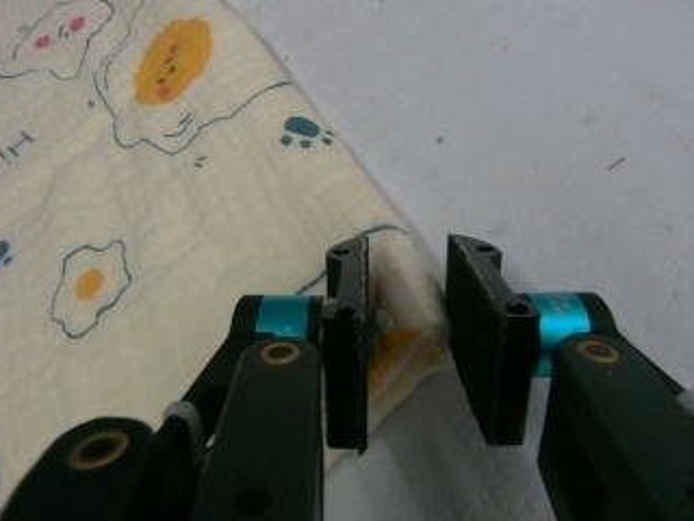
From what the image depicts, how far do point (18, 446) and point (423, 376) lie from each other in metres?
0.115

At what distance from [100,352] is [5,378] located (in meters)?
0.035

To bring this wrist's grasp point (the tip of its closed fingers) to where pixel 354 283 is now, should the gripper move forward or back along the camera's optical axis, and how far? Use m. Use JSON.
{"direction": "back", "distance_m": 0.034}

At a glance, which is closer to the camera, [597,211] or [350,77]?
[597,211]

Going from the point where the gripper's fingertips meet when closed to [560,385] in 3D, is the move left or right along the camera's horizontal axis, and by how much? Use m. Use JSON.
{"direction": "right", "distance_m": 0.017}

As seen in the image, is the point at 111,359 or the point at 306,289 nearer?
the point at 306,289

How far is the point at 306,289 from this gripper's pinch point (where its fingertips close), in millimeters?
22

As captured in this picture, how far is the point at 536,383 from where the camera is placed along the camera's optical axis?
0.083 m

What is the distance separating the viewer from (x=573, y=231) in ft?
0.349

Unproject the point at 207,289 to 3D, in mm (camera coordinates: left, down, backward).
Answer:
(39, 8, -132)

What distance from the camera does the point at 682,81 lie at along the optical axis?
0.113m

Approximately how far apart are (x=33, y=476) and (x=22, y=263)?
0.137 meters

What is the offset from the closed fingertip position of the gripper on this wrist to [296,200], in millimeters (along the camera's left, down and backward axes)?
(26, -23, -19)

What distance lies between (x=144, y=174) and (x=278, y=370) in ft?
0.398

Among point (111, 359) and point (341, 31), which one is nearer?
point (111, 359)

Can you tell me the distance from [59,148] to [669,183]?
201mm

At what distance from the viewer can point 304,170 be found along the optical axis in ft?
0.440

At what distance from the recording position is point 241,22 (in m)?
0.175

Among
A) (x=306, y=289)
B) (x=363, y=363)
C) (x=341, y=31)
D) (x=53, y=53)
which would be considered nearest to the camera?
(x=363, y=363)

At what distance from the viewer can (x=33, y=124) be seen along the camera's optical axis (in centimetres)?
19.6

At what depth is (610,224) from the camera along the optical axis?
0.343 feet

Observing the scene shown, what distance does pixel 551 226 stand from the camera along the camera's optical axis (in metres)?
0.109

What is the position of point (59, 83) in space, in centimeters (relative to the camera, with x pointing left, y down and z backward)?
(12.2, -7.5, -20.2)

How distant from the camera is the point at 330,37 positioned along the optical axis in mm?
159

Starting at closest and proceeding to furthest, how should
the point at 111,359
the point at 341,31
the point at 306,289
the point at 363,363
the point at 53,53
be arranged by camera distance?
the point at 363,363 → the point at 306,289 → the point at 111,359 → the point at 341,31 → the point at 53,53

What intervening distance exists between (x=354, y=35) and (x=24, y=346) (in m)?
0.144

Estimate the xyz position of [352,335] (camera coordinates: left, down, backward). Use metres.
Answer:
(-0.001, 0.011, -0.069)
